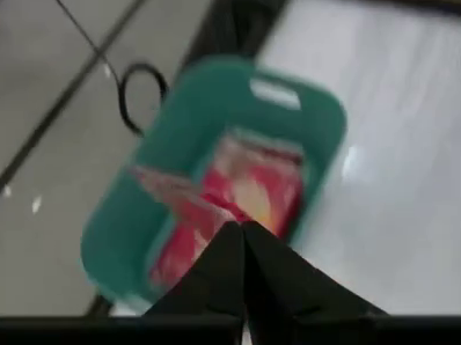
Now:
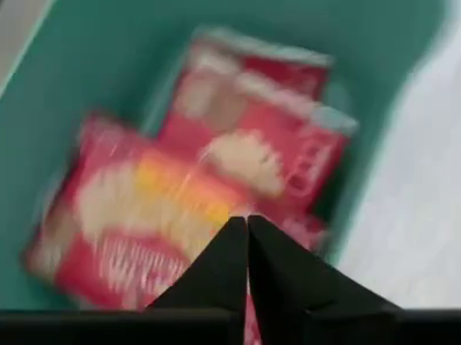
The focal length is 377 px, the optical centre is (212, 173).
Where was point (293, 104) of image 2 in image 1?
[276, 167]
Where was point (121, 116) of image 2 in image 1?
[180, 172]
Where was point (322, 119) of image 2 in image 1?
[292, 175]
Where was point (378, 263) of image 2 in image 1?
[329, 264]
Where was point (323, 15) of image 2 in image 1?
[295, 121]
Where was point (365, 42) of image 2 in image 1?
[316, 136]
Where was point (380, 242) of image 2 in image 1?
[331, 252]
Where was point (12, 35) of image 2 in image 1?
[77, 119]
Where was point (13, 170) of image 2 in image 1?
[128, 193]
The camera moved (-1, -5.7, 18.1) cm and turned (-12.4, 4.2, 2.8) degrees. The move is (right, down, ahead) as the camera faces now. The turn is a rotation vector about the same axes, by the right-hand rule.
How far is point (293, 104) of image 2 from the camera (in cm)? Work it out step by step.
Match in image 1: (276, 167)
Lens distortion: small
Corrected for the turn = (276, 167) rotated by (12.4, -4.2, -2.8) degrees = (247, 82)
Shift in x = 247 - 293 = -46 px
Pixels from centre = 247 - 212 = 35 px
Depth = (focal length · move right - pixels from centre · move ahead) / shift = (377 · (-1) - 35 · 18.1) / (-46) = (-377 - 633.5) / (-46) = -1010.5 / (-46) = 22.0 cm
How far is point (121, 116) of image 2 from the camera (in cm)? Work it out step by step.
Match in image 1: (180, 172)
Lens distortion: small
Corrected for the turn = (180, 172) rotated by (12.4, -4.2, -2.8) degrees = (149, 91)
Shift in x = 149 - 121 = 28 px
Pixels from centre = 149 - 212 = -63 px
Depth = (focal length · move right - pixels from centre · move ahead) / shift = (377 · (-1) - (-63) · 18.1) / 28 = (-377 - (-1140.3)) / 28 = 763.3 / 28 = 27.3 cm
